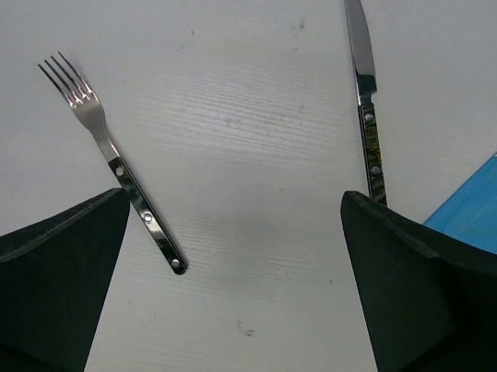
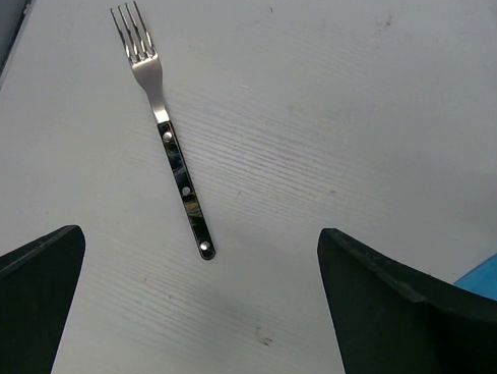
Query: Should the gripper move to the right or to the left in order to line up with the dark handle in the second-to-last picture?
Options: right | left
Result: right
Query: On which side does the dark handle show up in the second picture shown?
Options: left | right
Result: left
